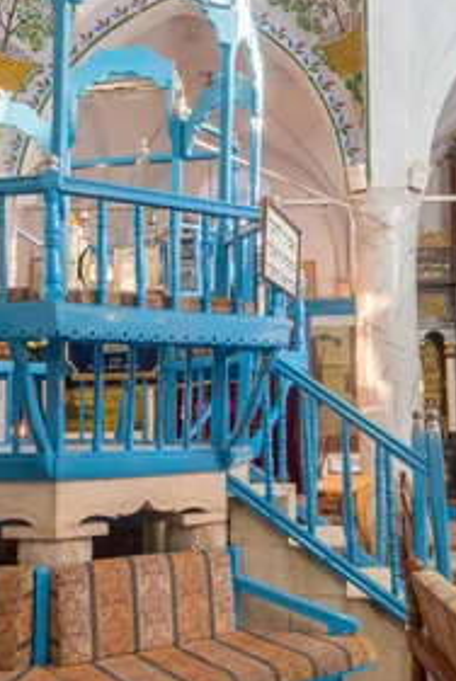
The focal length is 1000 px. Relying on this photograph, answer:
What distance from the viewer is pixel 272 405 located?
6.06 meters

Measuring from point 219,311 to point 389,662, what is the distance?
192 centimetres

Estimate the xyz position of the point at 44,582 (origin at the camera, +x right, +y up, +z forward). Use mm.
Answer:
(-732, -957, 4040)

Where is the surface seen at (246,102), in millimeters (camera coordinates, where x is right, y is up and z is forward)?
(116, 1491, 6153)

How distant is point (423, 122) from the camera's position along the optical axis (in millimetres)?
10765

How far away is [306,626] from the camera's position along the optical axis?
495cm

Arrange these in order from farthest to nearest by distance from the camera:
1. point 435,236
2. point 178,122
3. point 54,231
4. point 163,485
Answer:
1. point 435,236
2. point 178,122
3. point 163,485
4. point 54,231

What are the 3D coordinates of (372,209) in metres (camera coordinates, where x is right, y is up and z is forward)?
(1.52, 1.40, 10.59)

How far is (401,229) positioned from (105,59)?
4882 millimetres

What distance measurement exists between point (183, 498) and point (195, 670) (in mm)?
867

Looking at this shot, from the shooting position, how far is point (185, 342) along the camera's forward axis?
4124mm

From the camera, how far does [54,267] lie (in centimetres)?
361

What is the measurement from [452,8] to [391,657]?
24.7ft

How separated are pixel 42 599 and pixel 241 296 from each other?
1564 millimetres

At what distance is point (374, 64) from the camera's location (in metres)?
10.5

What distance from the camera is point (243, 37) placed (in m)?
5.39

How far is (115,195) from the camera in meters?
3.88

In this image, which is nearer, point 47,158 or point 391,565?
point 47,158

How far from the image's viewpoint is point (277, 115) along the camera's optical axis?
1461cm

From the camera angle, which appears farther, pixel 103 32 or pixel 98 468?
pixel 103 32

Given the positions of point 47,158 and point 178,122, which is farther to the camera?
point 178,122

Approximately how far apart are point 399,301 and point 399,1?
10.2ft

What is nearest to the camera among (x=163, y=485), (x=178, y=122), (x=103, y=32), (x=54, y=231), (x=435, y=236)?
(x=54, y=231)
